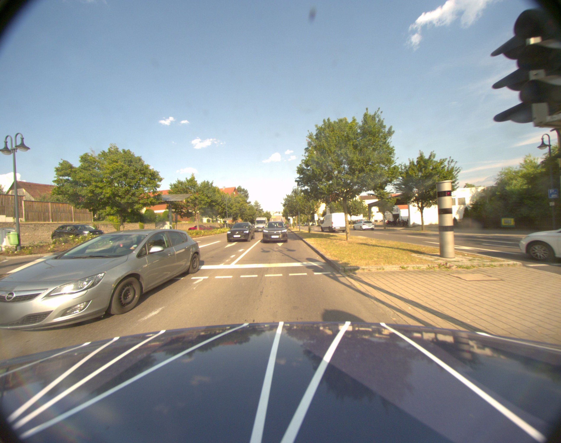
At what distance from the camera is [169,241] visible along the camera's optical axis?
530 centimetres

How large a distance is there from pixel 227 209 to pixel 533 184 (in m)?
37.5

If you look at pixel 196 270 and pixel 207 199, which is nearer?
pixel 196 270

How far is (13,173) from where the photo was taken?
1092cm

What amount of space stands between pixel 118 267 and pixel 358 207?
136ft

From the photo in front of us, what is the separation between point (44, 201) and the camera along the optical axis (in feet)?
82.5

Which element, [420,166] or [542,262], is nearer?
[542,262]

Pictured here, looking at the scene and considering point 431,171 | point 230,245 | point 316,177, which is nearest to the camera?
point 316,177

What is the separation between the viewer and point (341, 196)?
40.7ft

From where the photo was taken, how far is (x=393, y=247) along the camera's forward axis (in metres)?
10.3

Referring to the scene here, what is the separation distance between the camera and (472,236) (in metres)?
15.1

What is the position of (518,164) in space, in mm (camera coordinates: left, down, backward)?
(-29178, -7296, -24222)

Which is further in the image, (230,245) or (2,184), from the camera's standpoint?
(2,184)

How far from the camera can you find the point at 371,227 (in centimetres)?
2715

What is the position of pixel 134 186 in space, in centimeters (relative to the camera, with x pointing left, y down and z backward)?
(1213, -308, -1629)

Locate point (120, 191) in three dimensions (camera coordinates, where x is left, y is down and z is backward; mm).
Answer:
(12353, -2457, -15131)

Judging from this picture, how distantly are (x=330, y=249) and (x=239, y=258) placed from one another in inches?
184

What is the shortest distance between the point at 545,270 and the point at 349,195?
8.64 metres

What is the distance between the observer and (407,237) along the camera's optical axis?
16521 mm

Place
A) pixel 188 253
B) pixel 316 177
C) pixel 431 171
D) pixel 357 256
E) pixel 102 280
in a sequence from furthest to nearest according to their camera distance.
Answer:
pixel 431 171 > pixel 316 177 > pixel 357 256 > pixel 188 253 > pixel 102 280

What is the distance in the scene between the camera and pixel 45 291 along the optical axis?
2.83m

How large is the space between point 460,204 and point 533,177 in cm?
1295

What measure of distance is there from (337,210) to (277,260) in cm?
4691
